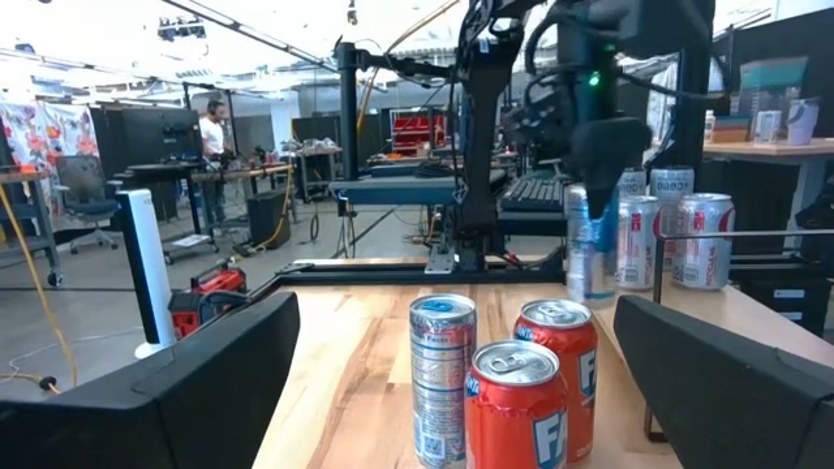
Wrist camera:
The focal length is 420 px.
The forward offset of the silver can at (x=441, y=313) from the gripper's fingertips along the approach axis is 18.4 centimeters.
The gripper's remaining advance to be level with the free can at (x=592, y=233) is 33.0 centimeters.
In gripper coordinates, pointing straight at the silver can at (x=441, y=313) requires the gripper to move down.
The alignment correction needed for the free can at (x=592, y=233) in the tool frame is 17.2 centimeters right and 9.3 centimeters down.
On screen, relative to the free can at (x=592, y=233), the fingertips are lower.
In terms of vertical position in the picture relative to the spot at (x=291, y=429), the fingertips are further up.
